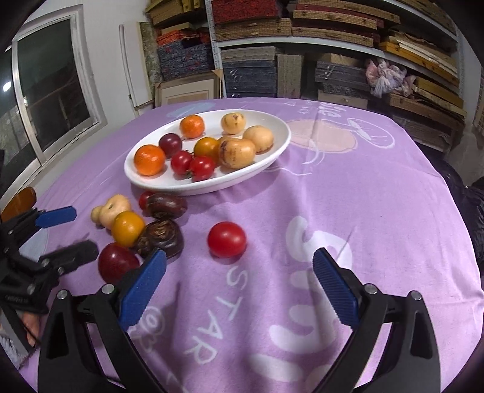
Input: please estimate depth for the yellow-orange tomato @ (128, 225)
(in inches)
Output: 6.1 inches
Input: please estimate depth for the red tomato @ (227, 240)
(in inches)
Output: 5.6 inches
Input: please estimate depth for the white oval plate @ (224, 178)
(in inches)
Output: 7.0 inches
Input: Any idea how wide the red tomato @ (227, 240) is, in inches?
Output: 1.2 inches
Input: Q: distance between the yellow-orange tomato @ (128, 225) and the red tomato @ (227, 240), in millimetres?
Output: 98 millimetres
